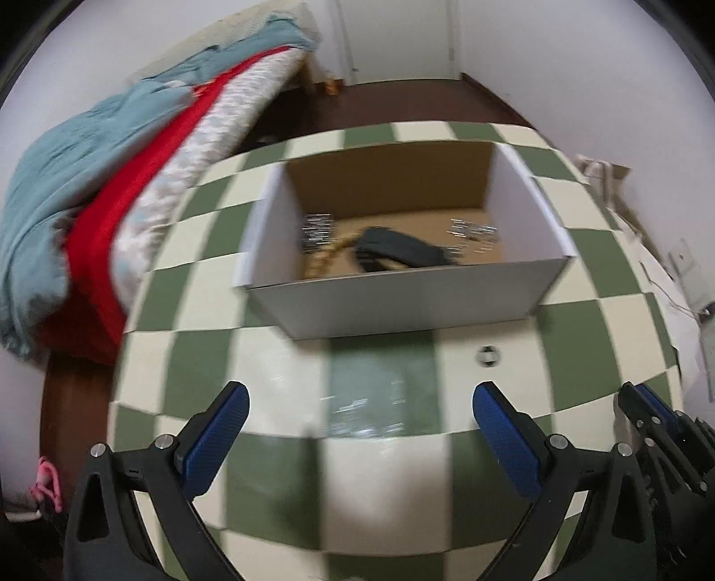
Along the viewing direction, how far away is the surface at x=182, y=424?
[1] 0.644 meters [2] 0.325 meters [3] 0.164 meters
3
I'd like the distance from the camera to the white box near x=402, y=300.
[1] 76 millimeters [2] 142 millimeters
2
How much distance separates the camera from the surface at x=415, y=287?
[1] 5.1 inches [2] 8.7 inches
1
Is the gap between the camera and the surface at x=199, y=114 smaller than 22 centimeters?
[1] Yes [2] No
2
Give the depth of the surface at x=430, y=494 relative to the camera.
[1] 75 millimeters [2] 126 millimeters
2
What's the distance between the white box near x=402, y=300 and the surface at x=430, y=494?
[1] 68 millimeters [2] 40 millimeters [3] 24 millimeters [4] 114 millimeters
4
